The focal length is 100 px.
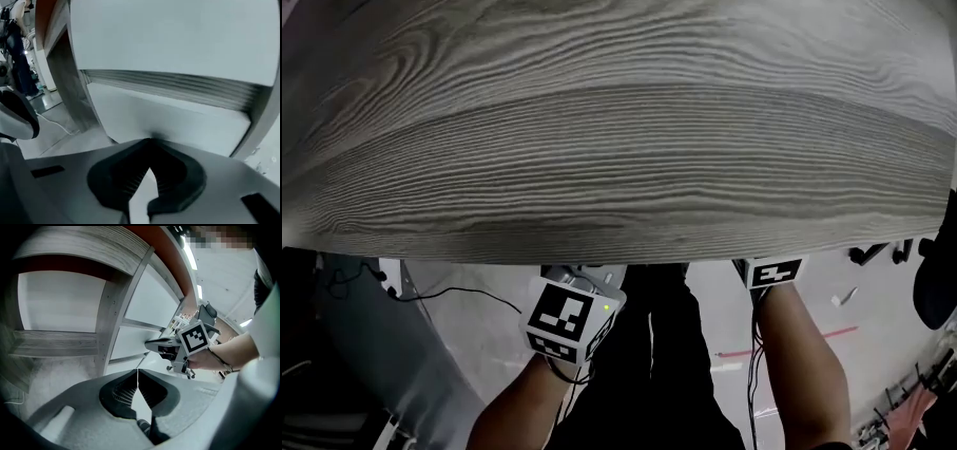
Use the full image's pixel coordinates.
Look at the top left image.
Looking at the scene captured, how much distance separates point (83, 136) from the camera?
2.572 ft

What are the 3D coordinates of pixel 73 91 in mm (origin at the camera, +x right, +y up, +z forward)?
(-497, 132, 640)

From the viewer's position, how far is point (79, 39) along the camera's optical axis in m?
0.087

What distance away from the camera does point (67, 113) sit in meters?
0.748

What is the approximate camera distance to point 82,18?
0.082 meters

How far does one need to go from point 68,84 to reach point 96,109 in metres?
0.634

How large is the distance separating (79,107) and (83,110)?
47 mm

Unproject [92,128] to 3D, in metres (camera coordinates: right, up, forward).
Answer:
(-0.429, -0.158, 0.853)

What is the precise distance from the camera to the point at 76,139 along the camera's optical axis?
772mm

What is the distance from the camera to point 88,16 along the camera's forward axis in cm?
7.7

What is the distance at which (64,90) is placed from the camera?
593 mm

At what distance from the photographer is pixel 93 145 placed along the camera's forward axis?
0.714 metres

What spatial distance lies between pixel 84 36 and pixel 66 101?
72.1 cm
